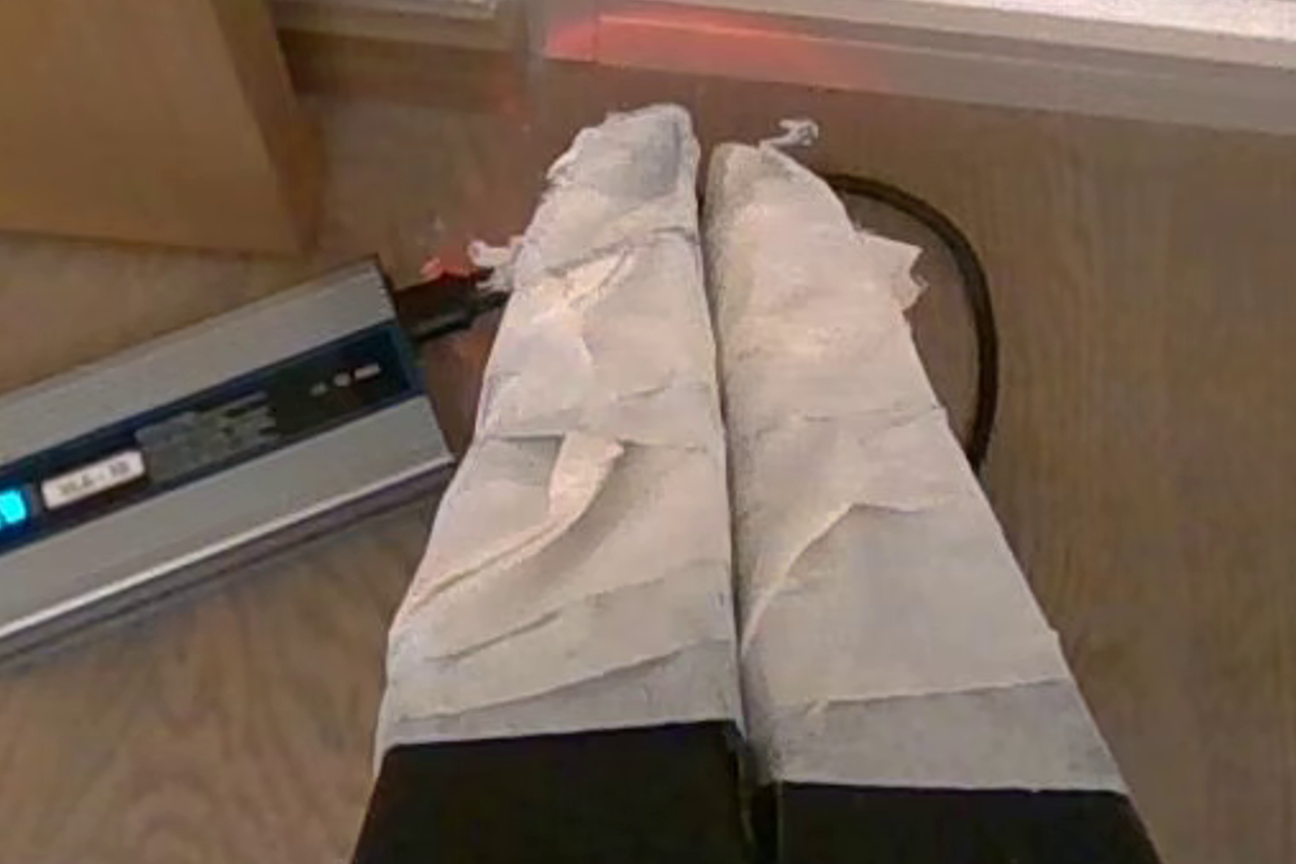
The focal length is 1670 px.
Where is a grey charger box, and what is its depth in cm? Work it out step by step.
Pixel: (118, 484)
Edges: (129, 351), (215, 578)
Apparent size = √((215 − 129)² + (578 − 351)²) = 243 px
True size ≈ 10.1 cm
Distance = focal length × true size ÷ apparent size = 1670 × 10.1 ÷ 243 = 69.4 cm
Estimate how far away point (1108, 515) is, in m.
0.703
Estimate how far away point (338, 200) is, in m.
0.783
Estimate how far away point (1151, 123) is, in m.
0.780
